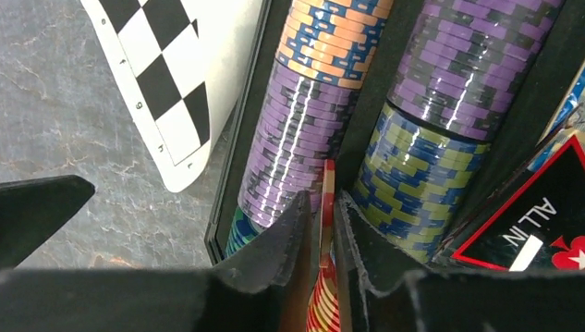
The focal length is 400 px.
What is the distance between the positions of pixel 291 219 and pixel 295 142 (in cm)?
4.9

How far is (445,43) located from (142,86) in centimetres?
25.1

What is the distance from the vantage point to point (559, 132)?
0.099 metres

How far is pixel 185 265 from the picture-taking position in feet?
1.068

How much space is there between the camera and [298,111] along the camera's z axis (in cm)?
15.0

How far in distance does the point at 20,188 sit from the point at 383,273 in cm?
18.8

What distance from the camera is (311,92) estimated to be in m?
0.145

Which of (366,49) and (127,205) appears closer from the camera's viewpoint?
(366,49)

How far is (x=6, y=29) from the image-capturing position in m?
0.418

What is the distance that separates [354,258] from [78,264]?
425mm

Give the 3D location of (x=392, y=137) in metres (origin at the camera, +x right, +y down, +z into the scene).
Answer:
(0.033, -0.010, 0.130)

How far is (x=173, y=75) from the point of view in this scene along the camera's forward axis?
286mm

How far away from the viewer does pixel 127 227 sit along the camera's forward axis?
1.193 ft

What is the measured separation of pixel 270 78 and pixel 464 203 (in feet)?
0.287

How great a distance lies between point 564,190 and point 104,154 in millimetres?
350

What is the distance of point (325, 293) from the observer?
0.540ft

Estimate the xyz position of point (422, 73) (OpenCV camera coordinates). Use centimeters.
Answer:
(4.0, -2.9, 11.9)

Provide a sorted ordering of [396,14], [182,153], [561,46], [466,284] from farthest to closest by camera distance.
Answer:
1. [182,153]
2. [396,14]
3. [561,46]
4. [466,284]

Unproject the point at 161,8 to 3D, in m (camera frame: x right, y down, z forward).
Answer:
(-0.090, -0.109, 0.280)

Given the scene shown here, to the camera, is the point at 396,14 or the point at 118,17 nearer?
the point at 396,14

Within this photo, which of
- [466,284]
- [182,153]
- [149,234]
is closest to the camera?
[466,284]

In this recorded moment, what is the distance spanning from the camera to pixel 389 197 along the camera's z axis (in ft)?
0.439
